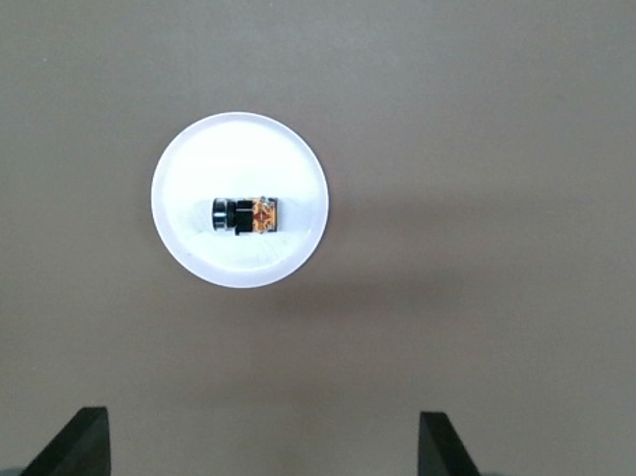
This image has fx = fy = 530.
i need the depth for the white plate at column 232, row 154
Somewhere near 55.5 cm.

Before grasping the white plate at column 232, row 154, what lateral and vertical alignment move is needed?
6.0 cm left and 9.5 cm up.

